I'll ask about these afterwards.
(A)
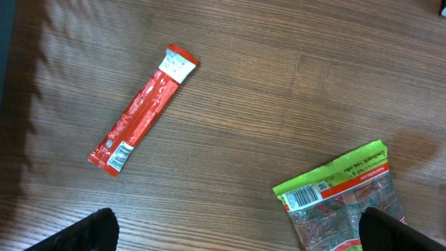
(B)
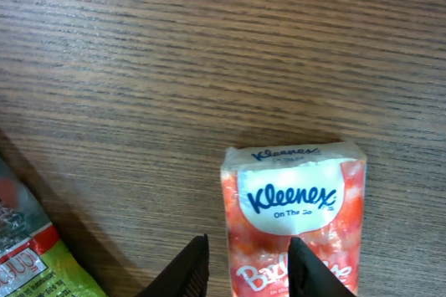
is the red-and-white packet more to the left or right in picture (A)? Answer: left
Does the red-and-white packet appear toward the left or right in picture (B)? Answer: right
